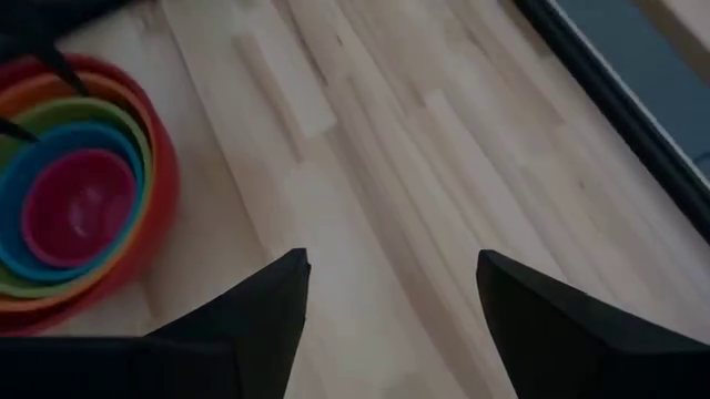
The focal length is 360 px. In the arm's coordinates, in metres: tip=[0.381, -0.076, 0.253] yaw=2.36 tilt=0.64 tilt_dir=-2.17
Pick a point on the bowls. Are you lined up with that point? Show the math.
Bowls: at (78, 200)
Where the gripper would land if lowered vertically: (403, 287)
Error right in the picture ~ -0.348 m
Error up in the picture ~ 0.093 m
Picture right, in the arm's axes = (cos(yaw), sin(yaw)) = (cos(2.36), sin(2.36)) = (-0.710, 0.704)
Picture up, in the arm's axes = (-sin(yaw), cos(yaw)) = (-0.704, -0.710)
Move = error right * picture right + error up * picture up = -0.348 * (-0.710, 0.704) + 0.093 * (-0.704, -0.710) = (0.182, -0.311) m
New position = tip + move = (0.381, -0.076) + (0.182, -0.311) = (0.563, -0.387) m
Length of the move = sqrt(0.182**2 + (-0.311)**2) = 0.360 m
Lined up (within 0.02 m)? 0.360 >= 0.02, so no
